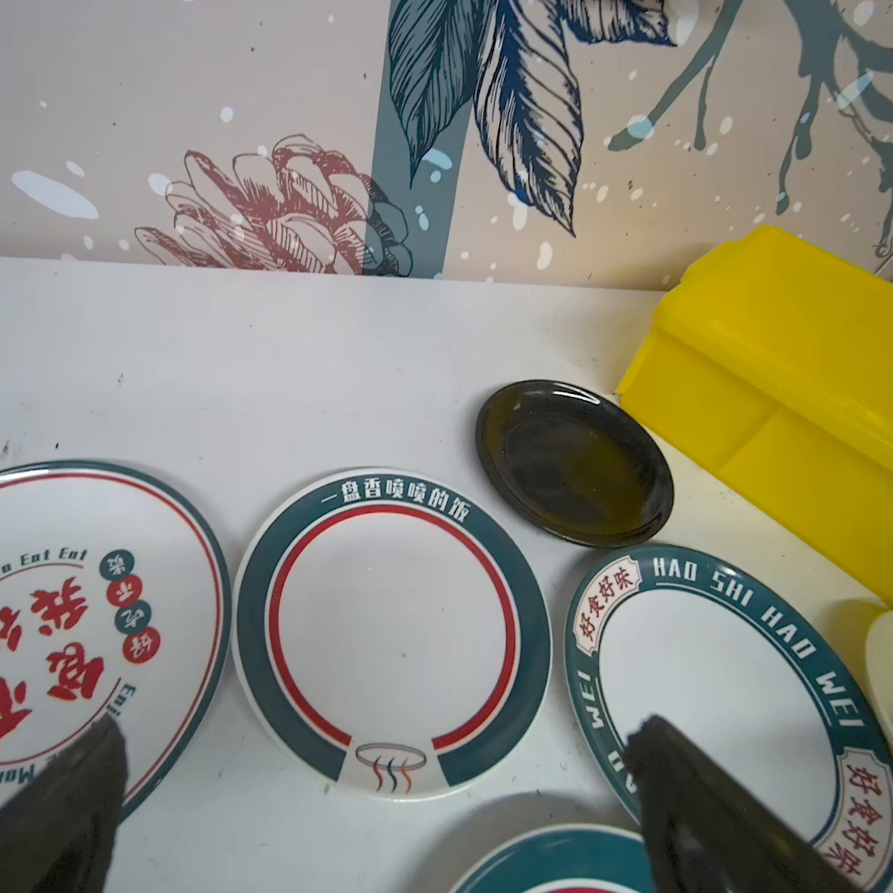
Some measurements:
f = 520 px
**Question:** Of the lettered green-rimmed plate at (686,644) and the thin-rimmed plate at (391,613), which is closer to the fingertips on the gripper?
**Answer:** thin-rimmed plate

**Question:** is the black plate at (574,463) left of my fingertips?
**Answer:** no

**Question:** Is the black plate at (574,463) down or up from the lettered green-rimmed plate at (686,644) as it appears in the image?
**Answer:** up

